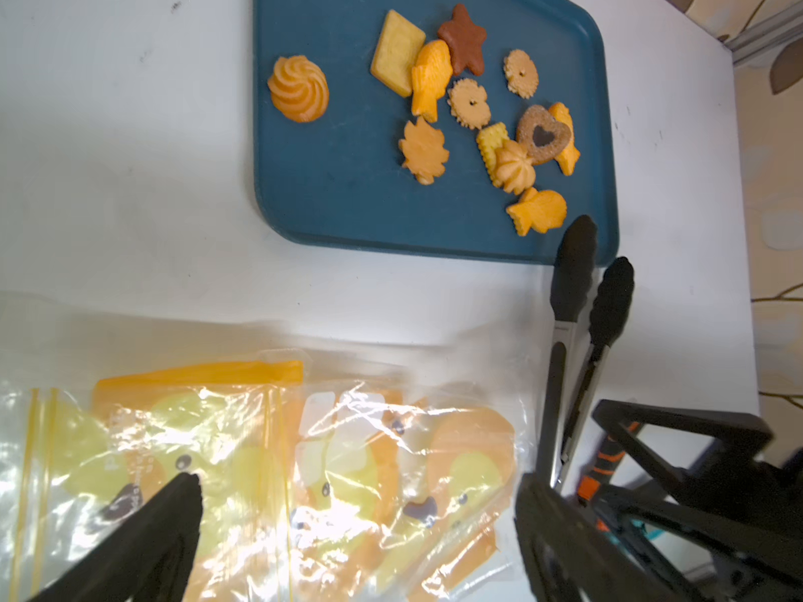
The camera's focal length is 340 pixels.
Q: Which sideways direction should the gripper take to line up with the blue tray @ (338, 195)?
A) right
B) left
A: B
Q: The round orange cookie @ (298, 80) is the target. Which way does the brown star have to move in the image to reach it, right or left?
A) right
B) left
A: B
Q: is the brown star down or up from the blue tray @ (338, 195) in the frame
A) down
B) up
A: B
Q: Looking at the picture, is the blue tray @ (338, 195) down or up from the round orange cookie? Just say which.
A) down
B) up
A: A
